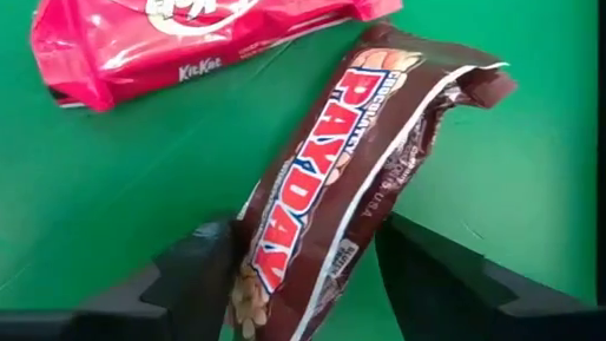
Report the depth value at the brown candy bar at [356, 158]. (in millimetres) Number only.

82

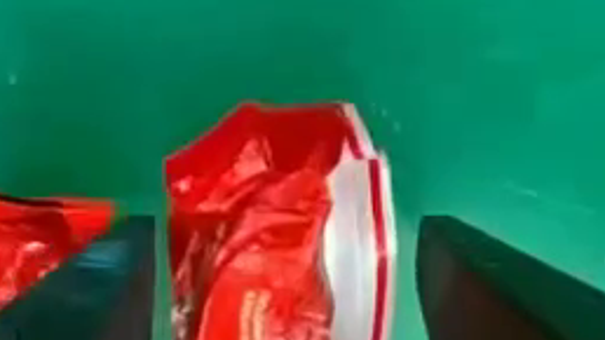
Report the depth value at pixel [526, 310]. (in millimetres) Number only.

79

